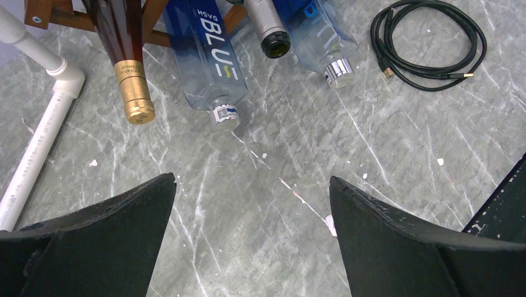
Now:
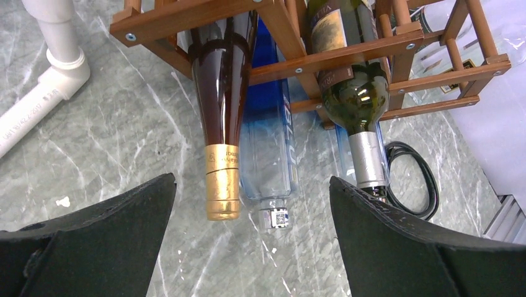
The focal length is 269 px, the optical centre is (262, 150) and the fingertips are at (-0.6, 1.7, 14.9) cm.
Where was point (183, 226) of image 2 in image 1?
[176, 156]
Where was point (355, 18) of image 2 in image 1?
out of view
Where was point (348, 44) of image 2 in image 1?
out of view
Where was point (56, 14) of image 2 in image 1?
[11, 34]
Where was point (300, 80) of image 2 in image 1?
out of view
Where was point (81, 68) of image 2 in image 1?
[72, 71]
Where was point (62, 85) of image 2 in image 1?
[65, 87]
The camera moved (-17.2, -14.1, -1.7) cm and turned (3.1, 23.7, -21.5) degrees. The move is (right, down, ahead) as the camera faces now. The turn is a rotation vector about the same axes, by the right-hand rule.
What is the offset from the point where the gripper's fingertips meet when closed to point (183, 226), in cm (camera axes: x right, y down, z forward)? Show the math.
Match in image 1: (176, 156)
Lens distortion: small
With the camera's turn undone = (176, 156) rotated by (-3.1, -23.7, 21.5) degrees = (30, 109)
Parallax in x = 30 - 183 = -153 px
Pixels from centre = 30 - 262 = -232 px
Depth = (focal length · move right - pixels from centre · move ahead) / parallax = (269 · (-17.2) - (-232) · (-1.7)) / (-153) = (-4626.8 - 394.4) / (-153) = -5021.2 / (-153) = 32.8 cm
Right of the camera = (x - centre x) · depth / focal length = (183 - 262) · 32.8 / 269 = -9.6 cm
Down from the camera = (y - centre y) · depth / focal length = (226 - 150) · 32.8 / 269 = 9.3 cm
From the fingertips = (right, down, depth) - fingertips = (-9.6, 9.3, 32.8) - (-0.6, 1.7, 14.9) = (-9.0, 7.6, 17.9) cm
Between the fingers? no
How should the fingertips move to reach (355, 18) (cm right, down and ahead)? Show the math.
Match in image 1: out of view, so can't triangulate
Estimated depth ≈ 29.4 cm
Right of the camera ≈ 10.3 cm
Down from the camera ≈ -14.5 cm
From the fingertips = (right, down, depth) - fingertips = (10.3, -14.5, 29.4) - (-0.6, 1.7, 14.9) = (10.9, -16.2, 14.5) cm
Between the fingers? no
